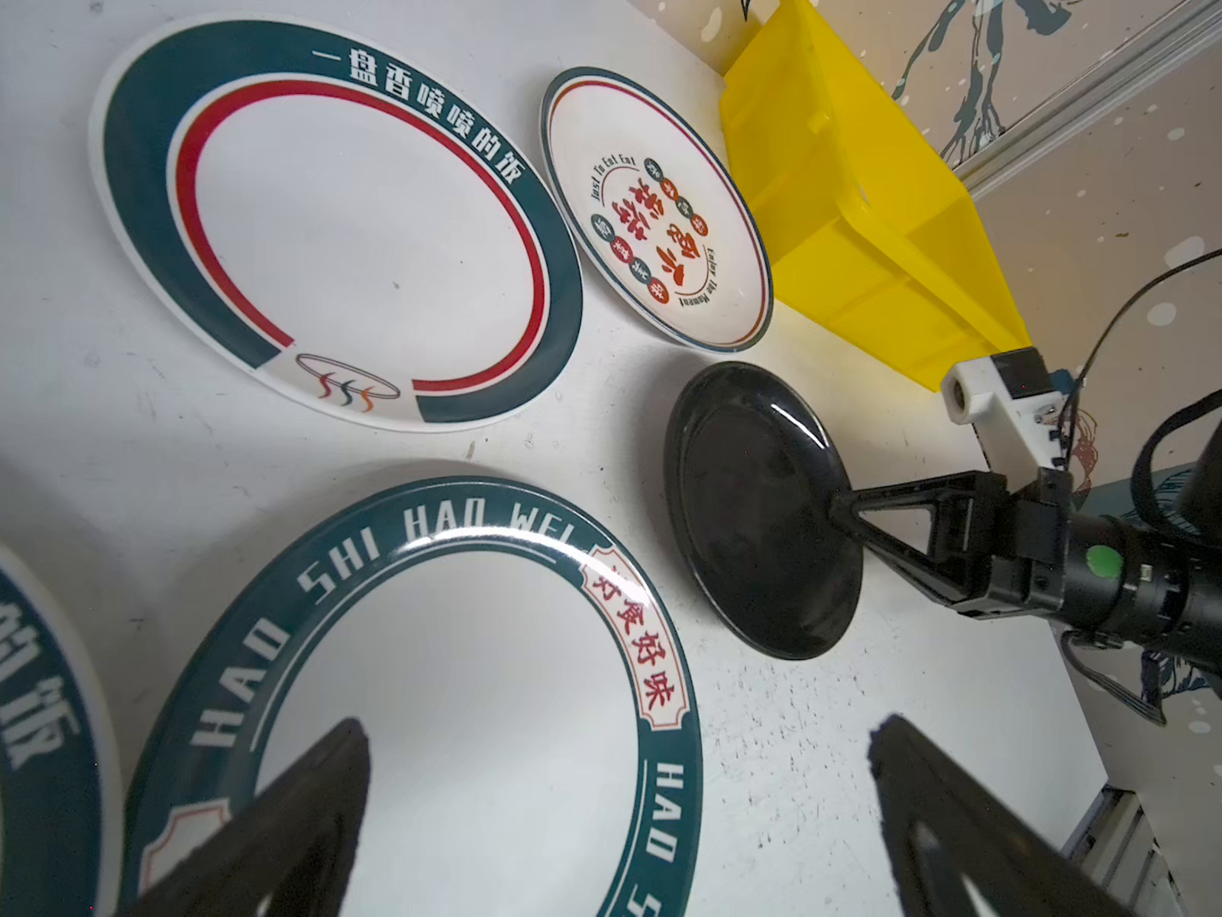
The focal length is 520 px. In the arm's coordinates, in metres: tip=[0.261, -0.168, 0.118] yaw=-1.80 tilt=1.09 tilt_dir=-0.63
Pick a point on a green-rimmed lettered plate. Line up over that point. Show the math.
Green-rimmed lettered plate: pixel (444, 716)
Spot straight below the gripper: (416, 747)
Gap right in the picture ≈ 0.008 m
Gap up in the picture ≈ 0.009 m
Picture right, in the arm's axes = (cos(yaw), sin(yaw)) = (cos(-1.80), sin(-1.80)) = (-0.227, -0.974)
Picture up, in the arm's axes = (-sin(yaw), cos(yaw)) = (0.974, -0.227)
Move = gap right * picture right + gap up * picture up = 0.008 * (-0.227, -0.974) + 0.009 * (0.974, -0.227) = (0.007, -0.010) m
Goal = tip + move = (0.261, -0.168) + (0.007, -0.010) = (0.268, -0.178) m
Distance to move = sqrt(0.007^2 + (-0.010)^2) = 0.012 m
Lined up before moving (within 0.02 m)? 0.012 < 0.02, so yes
